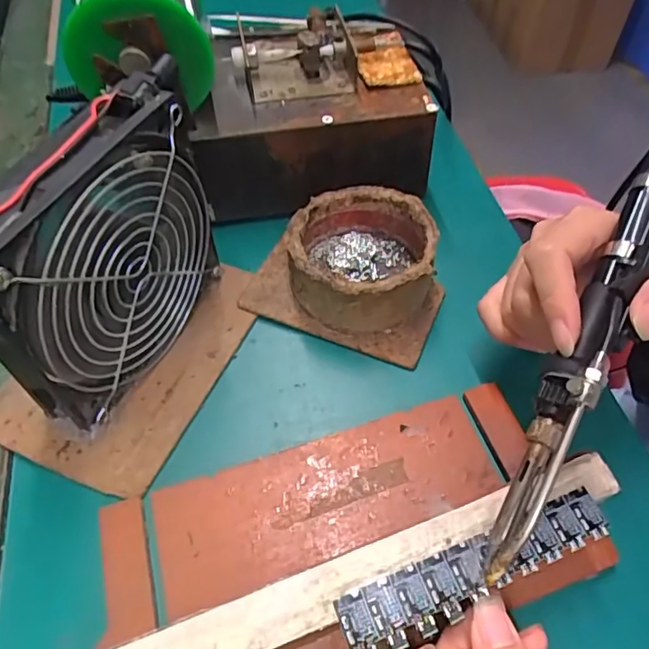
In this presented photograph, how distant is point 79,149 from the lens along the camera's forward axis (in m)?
0.220

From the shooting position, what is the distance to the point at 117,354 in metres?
0.269

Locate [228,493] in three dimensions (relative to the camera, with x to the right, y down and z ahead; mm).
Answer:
(-44, 77, 257)

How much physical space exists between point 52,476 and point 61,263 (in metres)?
0.114

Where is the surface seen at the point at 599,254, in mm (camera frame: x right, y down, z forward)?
(121, -31, 233)

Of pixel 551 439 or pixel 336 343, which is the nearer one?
pixel 551 439

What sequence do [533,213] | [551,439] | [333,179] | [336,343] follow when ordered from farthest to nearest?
[533,213] > [333,179] > [336,343] > [551,439]

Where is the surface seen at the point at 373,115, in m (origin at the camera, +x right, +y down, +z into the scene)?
(0.030, -0.124, 0.324)

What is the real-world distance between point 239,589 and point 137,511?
6.0 centimetres

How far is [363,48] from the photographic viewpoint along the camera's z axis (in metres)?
0.344

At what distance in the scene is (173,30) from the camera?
0.885 feet

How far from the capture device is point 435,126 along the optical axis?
0.335 m

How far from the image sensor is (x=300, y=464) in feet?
0.871

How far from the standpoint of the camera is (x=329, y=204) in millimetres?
329

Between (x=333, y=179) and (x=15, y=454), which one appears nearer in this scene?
(x=15, y=454)

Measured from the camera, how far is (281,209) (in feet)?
1.208

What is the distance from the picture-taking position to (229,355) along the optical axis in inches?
12.22

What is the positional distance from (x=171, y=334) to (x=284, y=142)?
12.8cm

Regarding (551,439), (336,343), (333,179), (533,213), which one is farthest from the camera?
(533,213)

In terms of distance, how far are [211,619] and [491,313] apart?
0.582 feet

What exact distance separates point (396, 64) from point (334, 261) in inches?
5.28

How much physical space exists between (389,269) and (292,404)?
10.7cm

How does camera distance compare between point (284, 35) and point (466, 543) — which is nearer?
point (466, 543)
